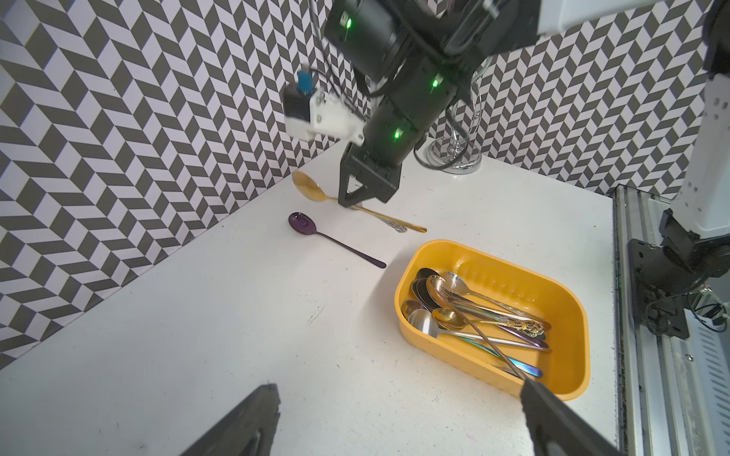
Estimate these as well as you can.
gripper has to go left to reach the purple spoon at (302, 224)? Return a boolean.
True
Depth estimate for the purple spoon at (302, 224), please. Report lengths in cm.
Somewhere near 49.4 centimetres.
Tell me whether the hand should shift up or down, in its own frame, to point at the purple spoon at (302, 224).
Move down.
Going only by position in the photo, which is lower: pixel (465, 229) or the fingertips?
The fingertips are lower in the photo.
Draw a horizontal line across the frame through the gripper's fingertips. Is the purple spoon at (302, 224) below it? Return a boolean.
False.
